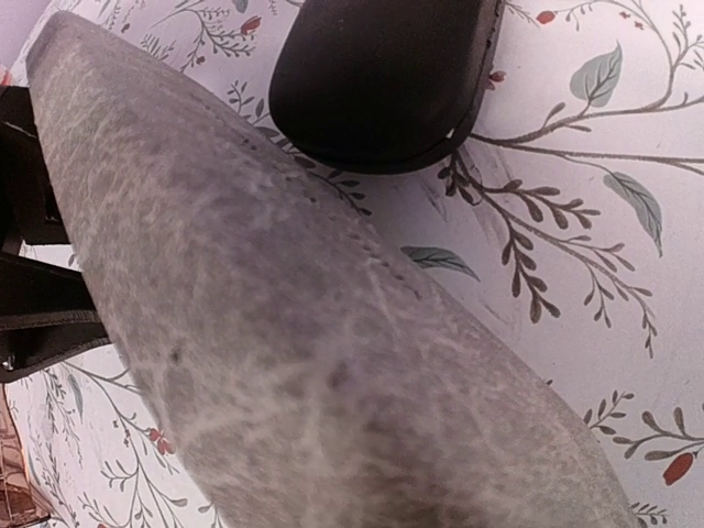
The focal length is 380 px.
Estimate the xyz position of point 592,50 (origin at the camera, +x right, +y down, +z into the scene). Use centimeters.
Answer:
(8.1, -7.2, 9.6)

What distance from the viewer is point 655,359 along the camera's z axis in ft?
0.252

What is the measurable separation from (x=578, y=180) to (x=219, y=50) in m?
0.163

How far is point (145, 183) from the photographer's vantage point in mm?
28

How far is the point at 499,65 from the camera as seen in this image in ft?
0.347

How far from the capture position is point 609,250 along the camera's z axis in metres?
0.086

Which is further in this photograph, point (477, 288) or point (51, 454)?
point (51, 454)

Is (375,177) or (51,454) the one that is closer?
(375,177)

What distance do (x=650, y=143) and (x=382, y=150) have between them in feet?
0.276

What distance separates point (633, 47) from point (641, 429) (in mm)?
123

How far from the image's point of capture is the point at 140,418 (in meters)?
0.131

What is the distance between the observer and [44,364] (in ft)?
0.308

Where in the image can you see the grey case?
(308,330)

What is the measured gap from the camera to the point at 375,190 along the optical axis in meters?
0.113

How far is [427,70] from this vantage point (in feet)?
0.257

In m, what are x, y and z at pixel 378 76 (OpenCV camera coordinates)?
(0.006, -0.044, 0.082)

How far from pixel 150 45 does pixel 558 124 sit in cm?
22.5

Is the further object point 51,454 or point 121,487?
point 51,454
